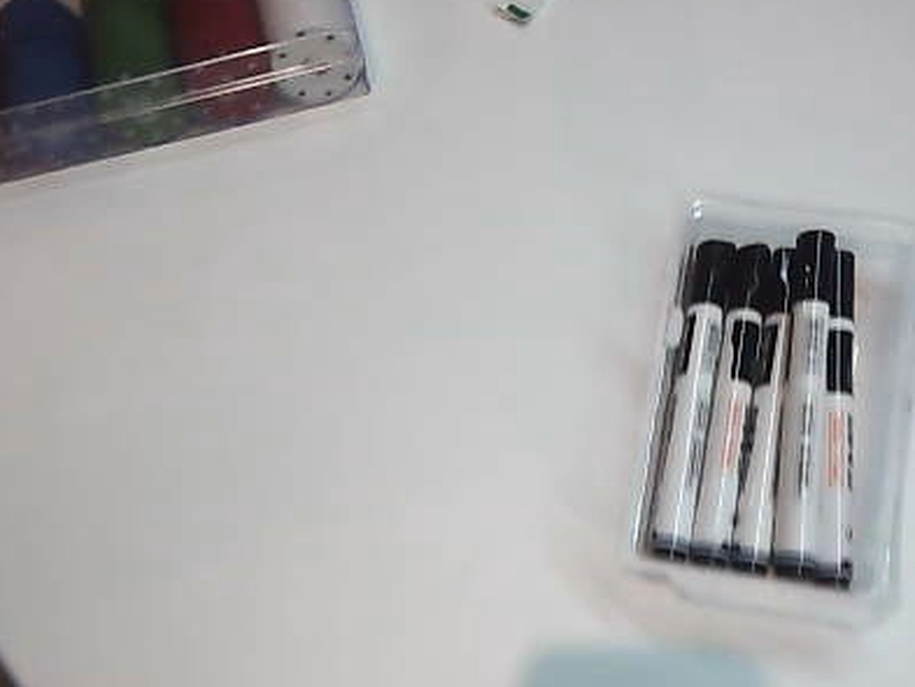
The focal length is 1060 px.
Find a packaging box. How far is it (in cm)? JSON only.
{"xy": [899, 413], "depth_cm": 42.9}
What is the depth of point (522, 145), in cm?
47.9
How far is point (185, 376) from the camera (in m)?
0.46
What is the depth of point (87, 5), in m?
0.48
